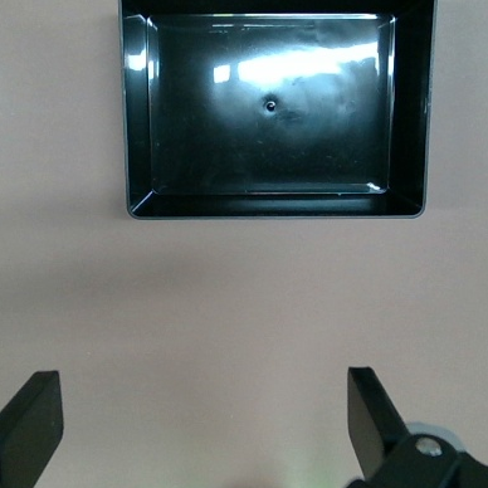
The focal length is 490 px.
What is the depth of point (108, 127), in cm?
60.2
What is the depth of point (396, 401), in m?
0.67
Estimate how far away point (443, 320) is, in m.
0.64
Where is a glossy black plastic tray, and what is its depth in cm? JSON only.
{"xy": [277, 98], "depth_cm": 59.6}
